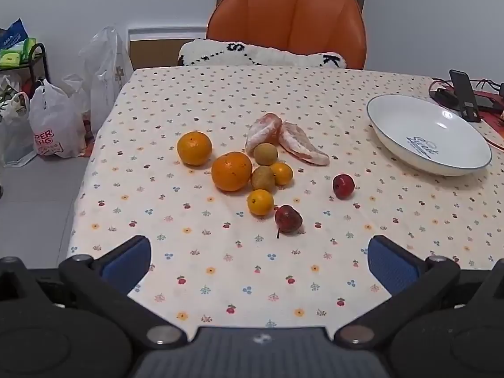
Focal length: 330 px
Operator: After a horizontal flip (left swapped with right), which half of the image would the part of the white plate at pixel (x=431, y=138) be in, left or right?
Robot: left
Operator: If someone blew on the small red fruit at pixel (x=344, y=186) from the side facing the middle of the photo, which way would it drift in the image, right or left?
Robot: right
Operator: To centre the white plate at pixel (x=431, y=138) in a zoomed-in view, which direction should the view window pan, right or left?
Robot: right
